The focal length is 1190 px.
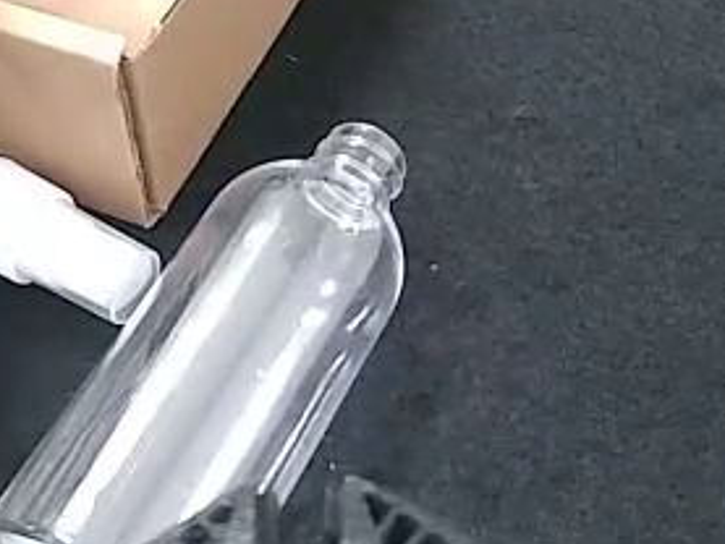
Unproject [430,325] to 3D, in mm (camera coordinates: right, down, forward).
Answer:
(15, 12, 263)

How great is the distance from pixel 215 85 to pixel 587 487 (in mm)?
129

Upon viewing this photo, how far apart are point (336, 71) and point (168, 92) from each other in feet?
0.190

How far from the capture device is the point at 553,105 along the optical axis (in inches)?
11.90

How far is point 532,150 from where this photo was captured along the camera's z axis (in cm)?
29.3

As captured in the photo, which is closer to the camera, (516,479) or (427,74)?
(516,479)

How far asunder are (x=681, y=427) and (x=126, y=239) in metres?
0.125

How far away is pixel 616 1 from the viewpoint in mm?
324

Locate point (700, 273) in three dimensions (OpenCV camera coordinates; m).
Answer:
(0.077, 0.000, 0.271)

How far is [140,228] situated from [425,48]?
0.295ft

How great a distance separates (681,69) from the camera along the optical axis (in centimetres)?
31.0

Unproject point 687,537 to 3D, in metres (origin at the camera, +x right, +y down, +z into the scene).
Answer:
(0.065, 0.053, 0.234)

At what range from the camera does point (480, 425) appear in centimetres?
24.8

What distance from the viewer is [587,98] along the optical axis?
11.94 inches

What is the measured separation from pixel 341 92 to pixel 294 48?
20 millimetres

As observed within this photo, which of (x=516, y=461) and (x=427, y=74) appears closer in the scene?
(x=516, y=461)

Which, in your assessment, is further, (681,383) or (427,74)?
(427,74)

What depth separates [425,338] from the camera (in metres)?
0.261

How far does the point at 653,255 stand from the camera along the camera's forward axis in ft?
0.900

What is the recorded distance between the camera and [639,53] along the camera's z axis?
1.026 feet

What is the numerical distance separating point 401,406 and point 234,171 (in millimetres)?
77
